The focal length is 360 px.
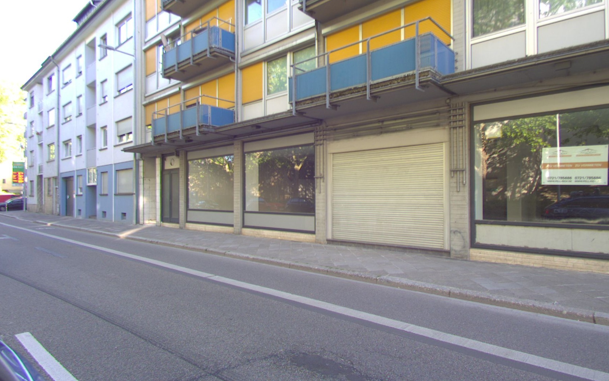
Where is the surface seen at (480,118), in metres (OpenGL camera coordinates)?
(3.80, 1.51, -7.67)

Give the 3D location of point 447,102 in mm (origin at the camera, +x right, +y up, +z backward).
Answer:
(3254, 1945, -8118)

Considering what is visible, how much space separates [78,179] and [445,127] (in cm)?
2664

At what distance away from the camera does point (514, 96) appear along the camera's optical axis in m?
7.26

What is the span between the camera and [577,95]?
6536 millimetres

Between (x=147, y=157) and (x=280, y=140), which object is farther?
(x=147, y=157)

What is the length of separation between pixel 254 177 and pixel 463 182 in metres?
7.83

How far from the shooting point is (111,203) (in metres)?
21.4

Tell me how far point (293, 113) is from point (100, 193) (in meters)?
18.1

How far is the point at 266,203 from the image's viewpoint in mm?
19330

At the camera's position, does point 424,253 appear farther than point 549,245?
Yes

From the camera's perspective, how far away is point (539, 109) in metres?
6.96

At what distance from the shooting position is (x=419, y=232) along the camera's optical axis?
857 centimetres

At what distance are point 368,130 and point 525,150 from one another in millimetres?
6177

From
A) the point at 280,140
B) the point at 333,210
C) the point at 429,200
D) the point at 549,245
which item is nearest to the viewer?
the point at 549,245

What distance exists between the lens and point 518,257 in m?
7.18

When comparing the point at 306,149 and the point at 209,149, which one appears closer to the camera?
the point at 306,149

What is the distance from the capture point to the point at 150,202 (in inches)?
739

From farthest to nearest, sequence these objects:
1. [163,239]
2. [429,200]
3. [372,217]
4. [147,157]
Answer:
[147,157]
[163,239]
[372,217]
[429,200]

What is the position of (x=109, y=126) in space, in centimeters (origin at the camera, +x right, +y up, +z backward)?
(-1175, 373, -2173)

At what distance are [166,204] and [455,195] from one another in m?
13.5

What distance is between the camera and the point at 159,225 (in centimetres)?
1728

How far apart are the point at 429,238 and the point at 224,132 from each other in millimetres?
7586
